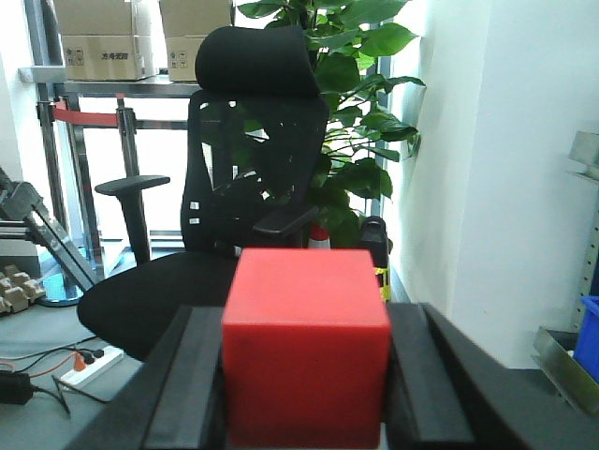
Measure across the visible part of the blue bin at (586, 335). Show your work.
Physical size ≈ 17.8 cm
Edges: (586, 296), (586, 370)
Apparent size = 370 − 296 = 74 px
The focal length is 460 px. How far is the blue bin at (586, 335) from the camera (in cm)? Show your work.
Depth = focal length × physical size / apparent size = 460 × 17.8 / 74 = 110.6 cm
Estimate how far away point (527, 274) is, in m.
1.32
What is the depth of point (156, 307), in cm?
114.0
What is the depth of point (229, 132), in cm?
143.6
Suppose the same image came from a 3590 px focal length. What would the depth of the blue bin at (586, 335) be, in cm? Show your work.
Depth = focal length × physical size / apparent size = 3590 × 17.8 / 74 = 863.5 cm
